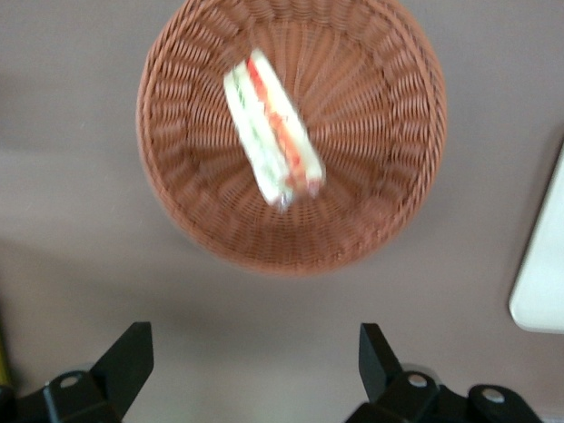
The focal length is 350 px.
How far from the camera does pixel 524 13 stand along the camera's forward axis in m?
0.339

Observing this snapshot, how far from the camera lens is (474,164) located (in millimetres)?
389

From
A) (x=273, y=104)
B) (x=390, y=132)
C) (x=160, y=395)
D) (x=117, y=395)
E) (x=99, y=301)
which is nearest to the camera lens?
(x=117, y=395)

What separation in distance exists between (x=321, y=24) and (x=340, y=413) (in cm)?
51.6

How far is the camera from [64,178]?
41.4cm

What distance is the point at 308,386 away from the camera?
503mm

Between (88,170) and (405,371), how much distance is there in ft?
1.347

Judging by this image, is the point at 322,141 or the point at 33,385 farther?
the point at 33,385

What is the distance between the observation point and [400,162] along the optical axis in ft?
1.187

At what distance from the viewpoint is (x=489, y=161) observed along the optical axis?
1.270 feet

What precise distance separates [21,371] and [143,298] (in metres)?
0.237

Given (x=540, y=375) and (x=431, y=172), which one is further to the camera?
(x=540, y=375)

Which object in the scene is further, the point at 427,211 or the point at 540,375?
the point at 540,375

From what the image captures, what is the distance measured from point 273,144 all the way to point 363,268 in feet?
0.740

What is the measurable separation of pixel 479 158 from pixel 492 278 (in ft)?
0.514

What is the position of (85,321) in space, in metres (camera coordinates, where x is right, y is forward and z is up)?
(-0.269, 0.481, -0.152)

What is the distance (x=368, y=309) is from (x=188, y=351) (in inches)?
10.06

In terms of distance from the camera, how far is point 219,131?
1.206 ft

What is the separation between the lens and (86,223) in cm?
43.2

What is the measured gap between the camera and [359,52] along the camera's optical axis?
13.49 inches

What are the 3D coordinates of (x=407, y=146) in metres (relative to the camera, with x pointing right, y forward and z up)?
(0.126, 0.353, 0.065)

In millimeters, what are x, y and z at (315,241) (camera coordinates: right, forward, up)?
(37, 392, -34)

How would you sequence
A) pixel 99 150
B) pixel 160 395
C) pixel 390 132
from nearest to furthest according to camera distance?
1. pixel 390 132
2. pixel 99 150
3. pixel 160 395
